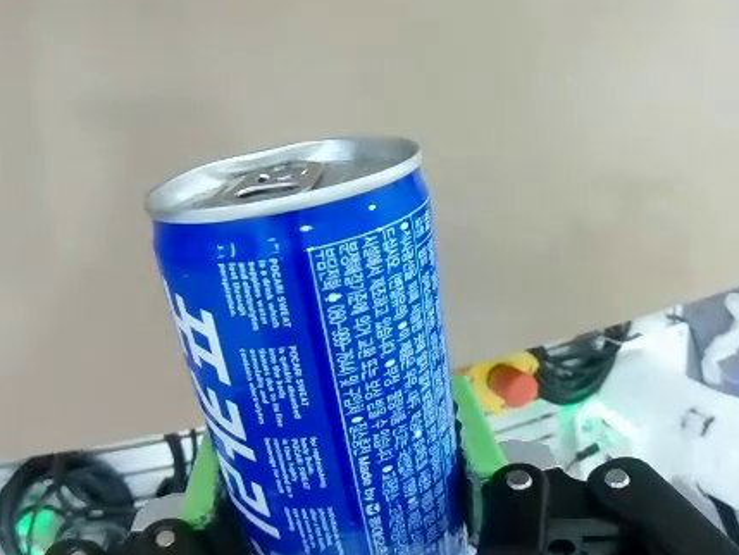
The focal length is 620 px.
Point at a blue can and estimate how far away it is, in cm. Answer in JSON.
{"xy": [312, 374], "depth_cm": 9.9}
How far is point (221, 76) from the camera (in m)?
0.41
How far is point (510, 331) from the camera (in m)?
0.54
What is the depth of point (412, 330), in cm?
10.5
